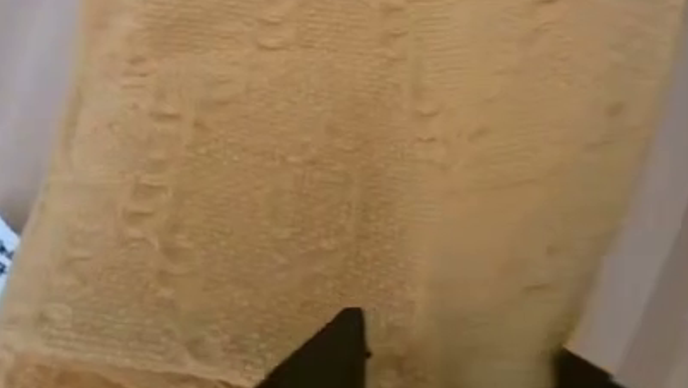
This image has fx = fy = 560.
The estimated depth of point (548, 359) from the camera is 3in.
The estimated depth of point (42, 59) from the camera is 7in.
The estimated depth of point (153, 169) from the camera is 5in.
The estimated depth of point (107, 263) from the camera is 5in.
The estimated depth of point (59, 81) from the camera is 7in.
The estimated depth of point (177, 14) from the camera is 5in.
